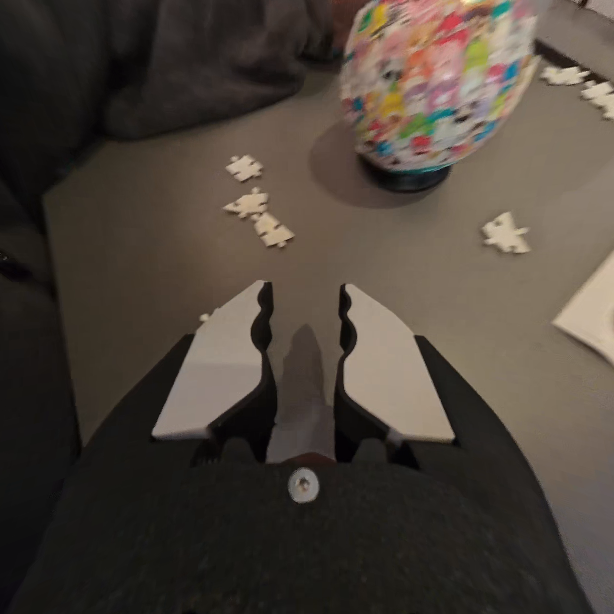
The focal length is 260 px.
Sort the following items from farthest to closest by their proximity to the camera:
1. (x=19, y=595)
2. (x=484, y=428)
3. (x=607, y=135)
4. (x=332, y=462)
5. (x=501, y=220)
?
1. (x=607, y=135)
2. (x=501, y=220)
3. (x=332, y=462)
4. (x=484, y=428)
5. (x=19, y=595)

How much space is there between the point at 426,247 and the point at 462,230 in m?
0.037

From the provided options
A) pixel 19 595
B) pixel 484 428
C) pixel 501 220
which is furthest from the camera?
pixel 501 220

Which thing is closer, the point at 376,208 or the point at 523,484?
the point at 523,484

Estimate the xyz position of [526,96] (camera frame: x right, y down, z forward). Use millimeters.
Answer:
(237, -227, 278)

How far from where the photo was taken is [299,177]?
267 millimetres

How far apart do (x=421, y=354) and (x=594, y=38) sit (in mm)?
493

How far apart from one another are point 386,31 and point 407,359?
195mm

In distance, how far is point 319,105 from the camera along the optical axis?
30.3 cm

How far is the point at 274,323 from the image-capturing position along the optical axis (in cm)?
21.2

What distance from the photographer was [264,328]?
0.350 feet

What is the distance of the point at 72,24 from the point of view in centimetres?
23.6

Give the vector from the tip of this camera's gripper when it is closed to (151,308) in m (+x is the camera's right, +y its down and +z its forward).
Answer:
(-0.136, 0.012, 0.084)

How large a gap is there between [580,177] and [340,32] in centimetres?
29.7

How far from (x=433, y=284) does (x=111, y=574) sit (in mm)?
227

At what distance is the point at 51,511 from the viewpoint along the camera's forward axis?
17.1cm

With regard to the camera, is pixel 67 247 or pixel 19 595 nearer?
pixel 19 595

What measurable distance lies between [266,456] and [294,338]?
0.276 feet

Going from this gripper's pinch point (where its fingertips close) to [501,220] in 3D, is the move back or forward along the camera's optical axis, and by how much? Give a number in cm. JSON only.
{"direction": "forward", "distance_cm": 8.2}

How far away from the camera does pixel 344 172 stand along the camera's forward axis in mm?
264

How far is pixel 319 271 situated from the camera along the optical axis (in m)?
0.226

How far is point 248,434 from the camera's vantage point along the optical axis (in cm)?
7.0

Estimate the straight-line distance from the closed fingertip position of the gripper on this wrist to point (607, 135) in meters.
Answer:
0.348

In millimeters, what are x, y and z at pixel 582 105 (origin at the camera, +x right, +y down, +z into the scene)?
(285, -209, 267)

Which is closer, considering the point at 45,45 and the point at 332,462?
the point at 332,462

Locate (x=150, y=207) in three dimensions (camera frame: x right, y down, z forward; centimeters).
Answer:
(-16.4, -10.5, 27.0)

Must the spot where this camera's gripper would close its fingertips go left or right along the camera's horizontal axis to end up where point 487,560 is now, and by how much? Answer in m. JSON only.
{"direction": "right", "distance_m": 0.029}
